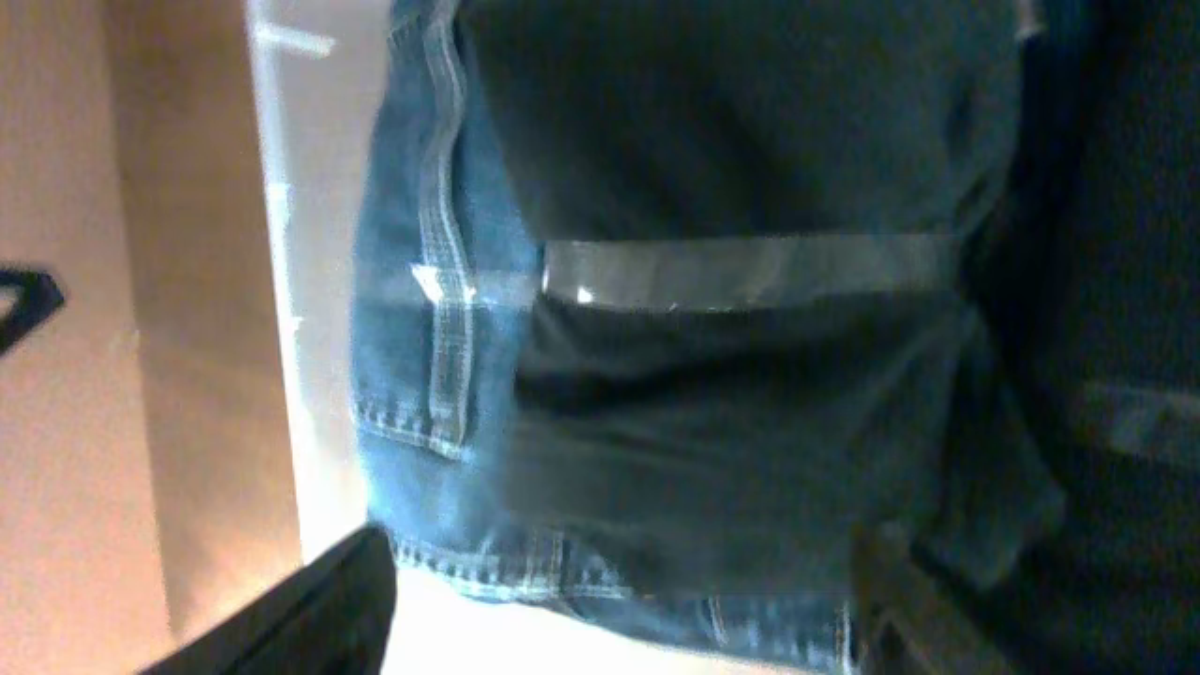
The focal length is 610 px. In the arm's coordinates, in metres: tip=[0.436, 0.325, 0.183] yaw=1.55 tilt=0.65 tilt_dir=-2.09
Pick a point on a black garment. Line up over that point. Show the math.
Black garment: pixel (726, 434)
Going straight down, the gripper lands at: (754, 440)
Gap right in the image: about -0.007 m
Gap up in the image: about 0.001 m
Image right, in the arm's axes = (cos(yaw), sin(yaw)) = (cos(1.55), sin(1.55)) = (0.021, 1.000)
Image up, in the arm's axes = (-sin(yaw), cos(yaw)) = (-1.000, 0.021)
Move = gap right * image right + gap up * image up = -0.007 * (0.021, 1.000) + 0.001 * (-1.000, 0.021) = (-0.001, -0.007) m
Target = tip + move = (0.436, 0.325) + (-0.001, -0.007) = (0.435, 0.318) m
Distance to move = sqrt((-0.001)^2 + (-0.007)^2) = 0.007 m
Lined up before the move (within 0.02 m)? 0.007 < 0.02, so yes
